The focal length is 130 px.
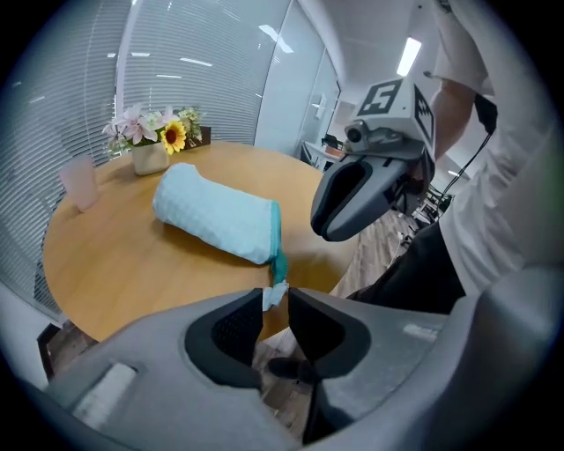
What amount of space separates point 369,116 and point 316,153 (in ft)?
5.42

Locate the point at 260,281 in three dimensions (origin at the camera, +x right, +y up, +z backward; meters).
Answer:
(-0.022, -0.064, -0.140)

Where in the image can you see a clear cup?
(79, 181)

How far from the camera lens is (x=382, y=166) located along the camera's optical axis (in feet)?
0.35

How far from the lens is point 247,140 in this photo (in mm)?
1167

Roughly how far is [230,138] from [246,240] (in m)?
1.20

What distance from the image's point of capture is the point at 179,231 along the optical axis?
0.526 ft

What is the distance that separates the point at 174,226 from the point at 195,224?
0.06 meters

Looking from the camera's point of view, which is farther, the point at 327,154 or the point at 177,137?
the point at 327,154

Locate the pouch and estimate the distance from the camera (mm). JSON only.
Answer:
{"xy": [215, 217], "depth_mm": 155}

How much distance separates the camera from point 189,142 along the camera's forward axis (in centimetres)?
44.4

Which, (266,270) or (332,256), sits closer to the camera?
(266,270)

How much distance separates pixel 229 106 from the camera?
792mm

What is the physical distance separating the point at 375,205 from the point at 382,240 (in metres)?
2.09

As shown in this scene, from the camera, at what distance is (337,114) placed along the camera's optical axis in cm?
321.8

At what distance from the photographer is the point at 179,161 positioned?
356 millimetres

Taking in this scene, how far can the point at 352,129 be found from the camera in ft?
0.41

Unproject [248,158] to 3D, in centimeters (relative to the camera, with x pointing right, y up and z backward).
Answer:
(-12.8, 27.1, -51.0)

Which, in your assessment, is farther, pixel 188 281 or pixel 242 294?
pixel 188 281
